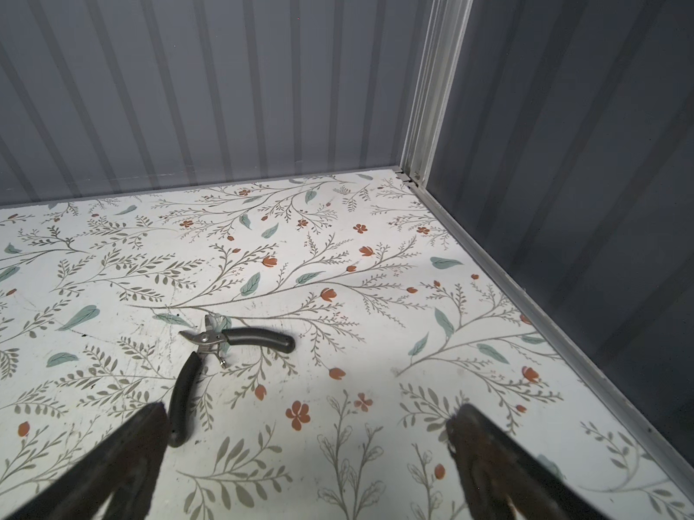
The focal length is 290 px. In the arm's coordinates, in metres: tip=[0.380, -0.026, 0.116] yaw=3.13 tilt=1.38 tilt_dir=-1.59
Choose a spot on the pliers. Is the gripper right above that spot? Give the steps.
Pliers: at (257, 336)
Going straight down, the gripper lands at: (305, 516)
Gap right in the picture ≈ -0.038 m
Gap up in the picture ≈ 0.101 m
Picture right, in the arm's axes = (cos(yaw), sin(yaw)) = (cos(3.13), sin(3.13)) = (-1.000, 0.012)
Picture up, in the arm's axes = (-sin(yaw), cos(yaw)) = (-0.012, -1.000)
Move = gap right × picture right + gap up × picture up = -0.038 × (-1.000, 0.012) + 0.101 × (-0.012, -1.000) = (0.037, -0.101) m
New position = tip + move = (0.380, -0.026) + (0.037, -0.101) = (0.417, -0.127) m
Length of the move = √(0.037² + (-0.101)²) = 0.108 m
Lined up (within 0.02 m)? 0.108 ≥ 0.02, so no
